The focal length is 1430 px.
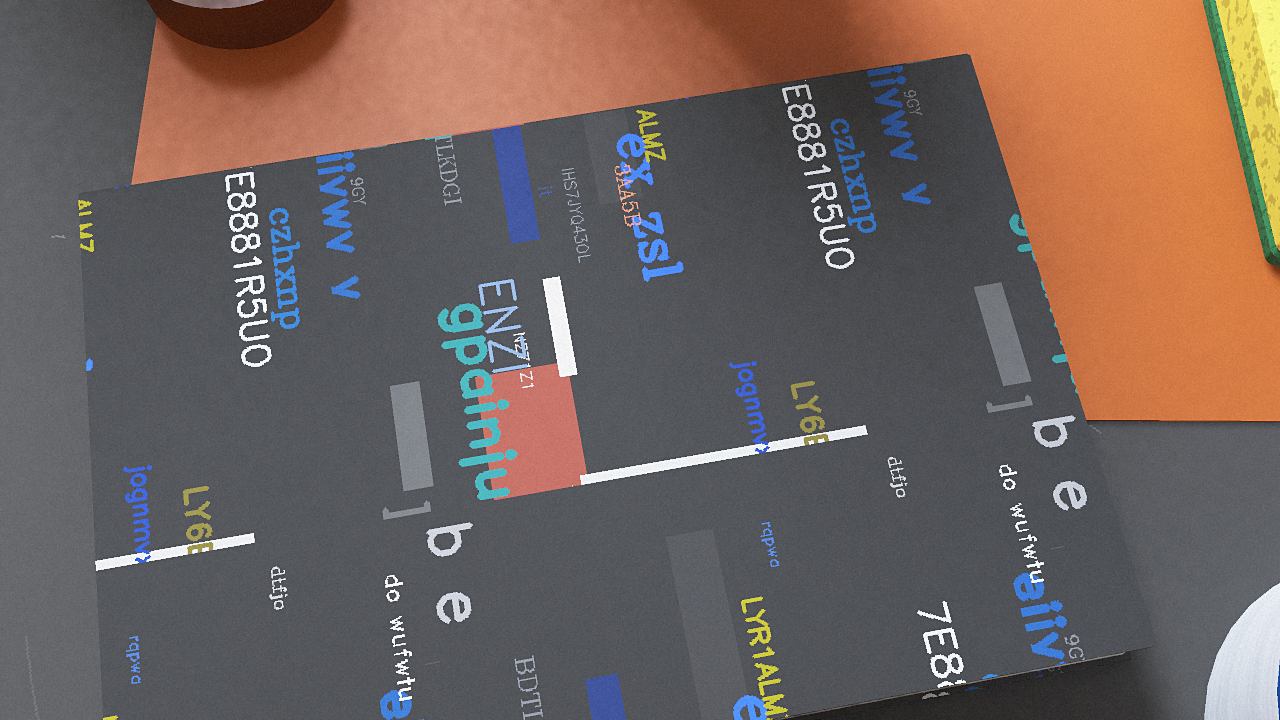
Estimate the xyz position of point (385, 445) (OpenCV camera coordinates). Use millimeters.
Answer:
(-59, 20, 332)

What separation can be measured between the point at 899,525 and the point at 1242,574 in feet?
0.289

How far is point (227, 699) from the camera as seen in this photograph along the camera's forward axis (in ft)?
1.020

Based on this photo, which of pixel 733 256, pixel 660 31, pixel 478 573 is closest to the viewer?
pixel 478 573

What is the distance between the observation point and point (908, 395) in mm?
338

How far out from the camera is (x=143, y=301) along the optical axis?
0.345 meters

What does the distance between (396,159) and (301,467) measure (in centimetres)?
8.3

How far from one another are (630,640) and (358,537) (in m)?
0.066

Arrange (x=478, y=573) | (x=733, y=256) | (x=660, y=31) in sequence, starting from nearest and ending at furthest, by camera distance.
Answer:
(x=478, y=573)
(x=733, y=256)
(x=660, y=31)

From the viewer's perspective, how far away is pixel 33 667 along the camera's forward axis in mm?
332

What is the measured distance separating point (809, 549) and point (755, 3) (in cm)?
16.3

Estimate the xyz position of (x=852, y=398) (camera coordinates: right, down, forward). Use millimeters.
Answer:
(50, 9, 338)

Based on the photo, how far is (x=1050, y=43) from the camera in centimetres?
39.7

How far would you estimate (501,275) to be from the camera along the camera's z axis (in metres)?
0.349

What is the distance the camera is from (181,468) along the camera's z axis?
1.083ft

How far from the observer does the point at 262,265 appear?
349 millimetres

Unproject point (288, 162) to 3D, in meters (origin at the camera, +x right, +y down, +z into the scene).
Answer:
(-0.089, -0.050, 0.360)

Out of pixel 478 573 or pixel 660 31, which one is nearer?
pixel 478 573

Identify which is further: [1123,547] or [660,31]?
[660,31]

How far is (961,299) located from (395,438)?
0.140 metres

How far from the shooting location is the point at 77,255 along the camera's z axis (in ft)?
1.219

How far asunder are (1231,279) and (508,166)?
0.189 metres
